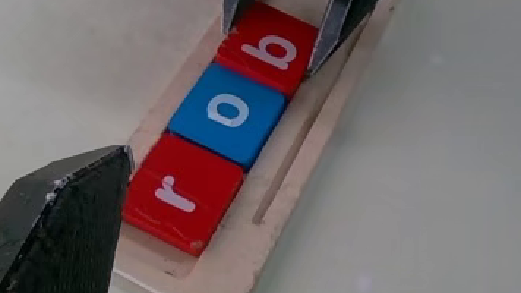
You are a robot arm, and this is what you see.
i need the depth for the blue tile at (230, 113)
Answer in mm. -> 199
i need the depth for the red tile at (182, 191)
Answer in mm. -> 183
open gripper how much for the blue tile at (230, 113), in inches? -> 1.3
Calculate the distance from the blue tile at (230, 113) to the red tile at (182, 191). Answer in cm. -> 3.2
